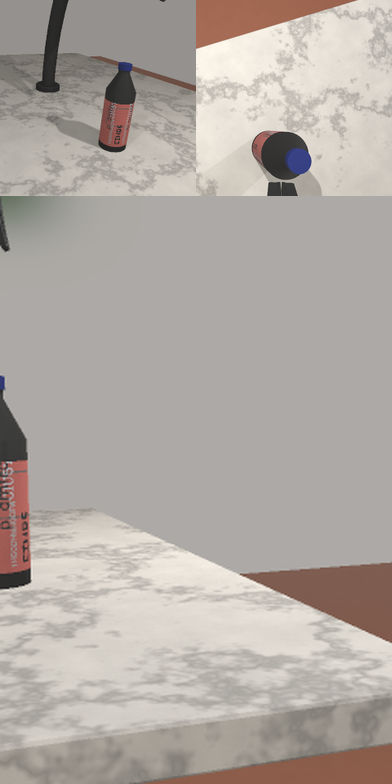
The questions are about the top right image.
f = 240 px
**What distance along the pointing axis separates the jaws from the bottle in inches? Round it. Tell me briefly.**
Still 6 inches.

